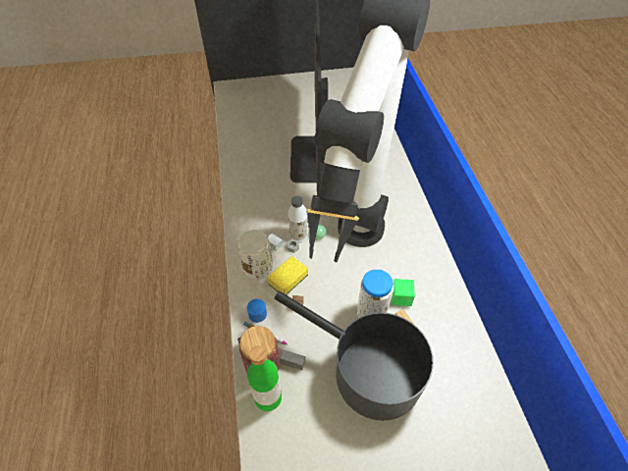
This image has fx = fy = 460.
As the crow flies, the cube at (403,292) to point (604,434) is 47.8 centimeters.
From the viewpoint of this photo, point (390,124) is 101.1 centimeters away.
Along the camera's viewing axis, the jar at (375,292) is 99.8 centimeters out.
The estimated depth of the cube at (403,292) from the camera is 111.1 centimeters.
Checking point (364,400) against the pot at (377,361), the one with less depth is point (364,400).
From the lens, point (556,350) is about 98.3 centimeters away.
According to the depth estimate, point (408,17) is 82.7 centimeters from the camera.
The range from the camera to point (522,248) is 229.1 centimeters.
